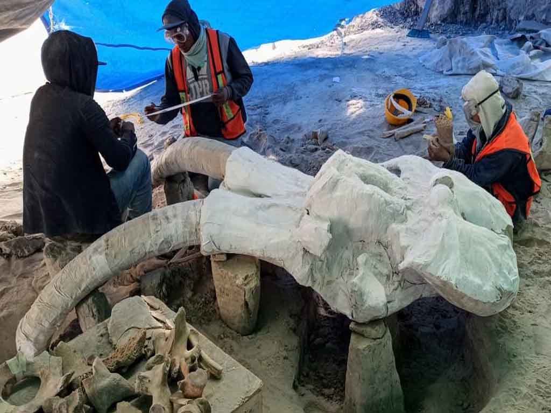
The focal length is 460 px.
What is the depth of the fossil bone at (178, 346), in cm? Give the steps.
Edge pixels: (179, 308), (188, 375)
Real size ~ 29.9 cm
Apparent size = sqrt((188 - 179)**2 + (375 - 308)**2) = 68 px
Depth = focal length * real size / apparent size = 460 * 29.9 / 68 = 202.3 cm
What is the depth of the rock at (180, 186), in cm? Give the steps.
Edge pixels: (164, 191), (193, 185)
Real size ~ 25.2 cm
Apparent size = sqrt((193 - 164)**2 + (191 - 185)**2) = 30 px
Depth = focal length * real size / apparent size = 460 * 25.2 / 30 = 386.4 cm
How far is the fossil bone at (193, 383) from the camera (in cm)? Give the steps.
Edge pixels: (198, 368), (198, 397)
Real size ~ 11.4 cm
Apparent size = 397 - 368 = 29 px
Depth = focal length * real size / apparent size = 460 * 11.4 / 29 = 180.8 cm
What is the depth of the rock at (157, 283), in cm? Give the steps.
Edge pixels: (162, 267), (162, 300)
Real size ~ 21.8 cm
Apparent size = 300 - 267 = 33 px
Depth = focal length * real size / apparent size = 460 * 21.8 / 33 = 303.9 cm
